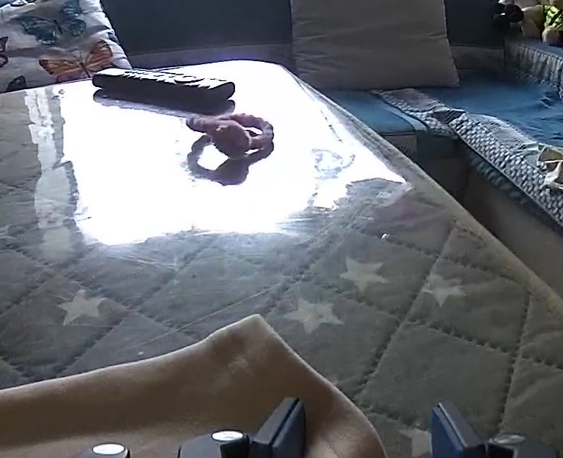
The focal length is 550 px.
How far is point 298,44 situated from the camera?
1814 mm

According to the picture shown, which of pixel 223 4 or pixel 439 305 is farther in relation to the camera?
pixel 223 4

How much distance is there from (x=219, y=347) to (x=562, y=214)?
1.125m

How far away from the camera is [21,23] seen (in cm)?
143.7

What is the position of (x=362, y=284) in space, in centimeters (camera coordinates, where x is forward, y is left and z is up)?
(24.3, -3.6, -2.5)

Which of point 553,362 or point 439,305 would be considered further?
point 439,305

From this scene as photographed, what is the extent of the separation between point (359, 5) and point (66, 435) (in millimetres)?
1870

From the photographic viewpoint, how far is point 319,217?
0.976 feet

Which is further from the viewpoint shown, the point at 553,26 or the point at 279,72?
the point at 553,26

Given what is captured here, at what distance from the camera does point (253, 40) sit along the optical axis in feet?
6.048

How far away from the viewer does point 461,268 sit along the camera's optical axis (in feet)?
0.836

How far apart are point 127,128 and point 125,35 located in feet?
4.792

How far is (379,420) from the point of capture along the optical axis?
173 millimetres

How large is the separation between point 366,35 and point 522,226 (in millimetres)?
915

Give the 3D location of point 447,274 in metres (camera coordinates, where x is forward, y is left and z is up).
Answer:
(0.251, -0.079, -0.021)

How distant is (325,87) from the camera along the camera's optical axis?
1779mm

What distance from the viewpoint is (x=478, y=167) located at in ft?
4.554
